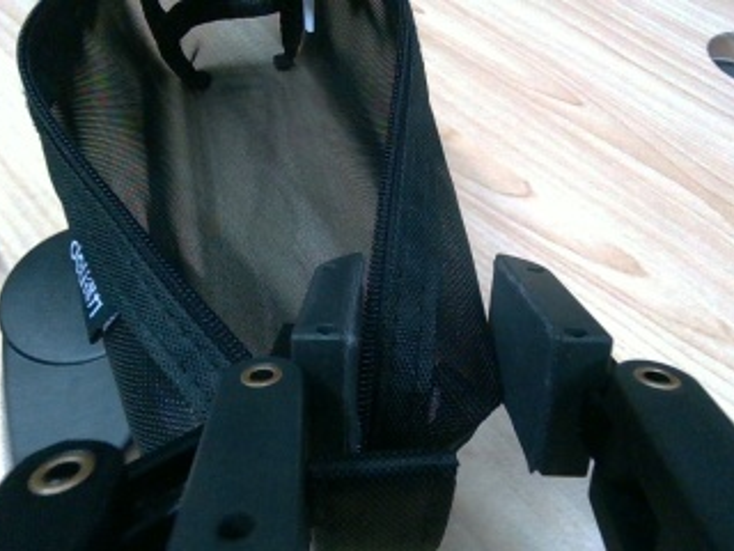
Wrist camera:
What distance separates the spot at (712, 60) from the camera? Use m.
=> Maybe 0.262 m.
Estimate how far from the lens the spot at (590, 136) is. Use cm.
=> It's 21.6 cm away.
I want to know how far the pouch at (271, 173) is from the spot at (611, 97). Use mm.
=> They're about 163 mm apart.
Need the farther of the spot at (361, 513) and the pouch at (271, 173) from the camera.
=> It would be the pouch at (271, 173).
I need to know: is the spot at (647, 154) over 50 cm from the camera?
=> No
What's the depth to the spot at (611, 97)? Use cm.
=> About 23.1 cm.
